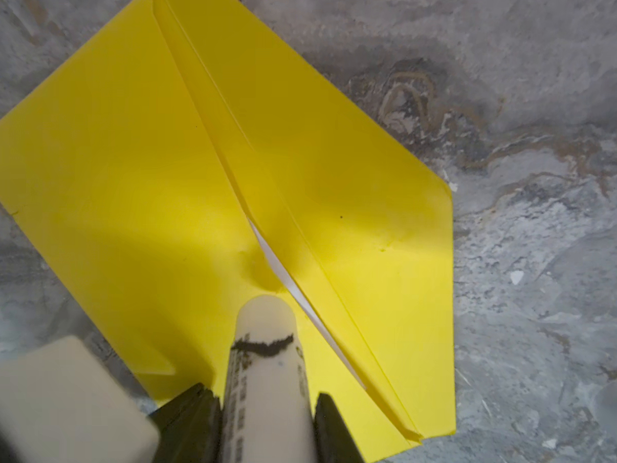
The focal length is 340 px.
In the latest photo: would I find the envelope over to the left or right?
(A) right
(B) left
B
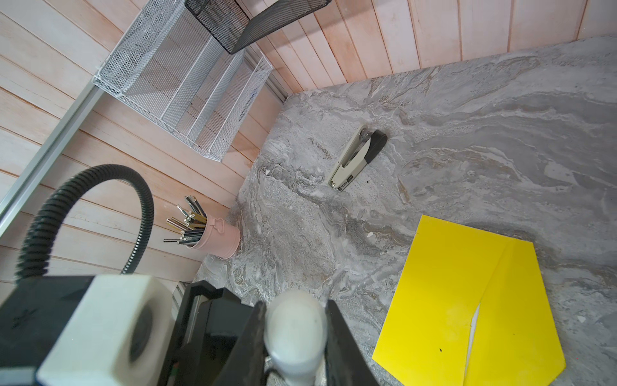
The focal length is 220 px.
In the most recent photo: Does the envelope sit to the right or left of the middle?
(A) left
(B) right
B
